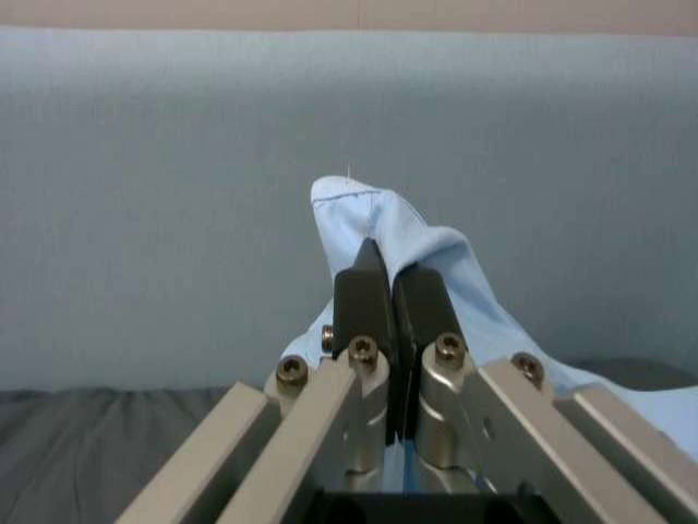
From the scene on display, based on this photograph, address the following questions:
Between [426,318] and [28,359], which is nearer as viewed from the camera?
[426,318]

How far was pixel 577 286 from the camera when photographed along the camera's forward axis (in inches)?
22.10

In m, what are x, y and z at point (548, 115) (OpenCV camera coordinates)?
(0.265, -0.147, 0.461)

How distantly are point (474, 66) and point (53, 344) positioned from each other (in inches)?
26.32

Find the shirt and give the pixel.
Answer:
(360, 213)

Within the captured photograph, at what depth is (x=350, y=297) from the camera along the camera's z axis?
0.370 ft

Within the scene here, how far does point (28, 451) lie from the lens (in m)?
0.457

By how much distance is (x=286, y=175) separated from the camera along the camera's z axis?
1.524 feet

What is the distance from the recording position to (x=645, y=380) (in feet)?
1.888

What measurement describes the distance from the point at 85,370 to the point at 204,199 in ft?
0.995

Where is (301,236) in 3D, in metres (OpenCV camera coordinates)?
(-0.062, -0.029, 0.494)

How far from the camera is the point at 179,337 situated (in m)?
0.542

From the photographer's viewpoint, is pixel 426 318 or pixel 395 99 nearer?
pixel 426 318

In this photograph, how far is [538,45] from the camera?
1.493ft

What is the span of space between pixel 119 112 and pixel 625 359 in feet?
2.740

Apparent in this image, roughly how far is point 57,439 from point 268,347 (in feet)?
0.956

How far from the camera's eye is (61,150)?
1.408ft
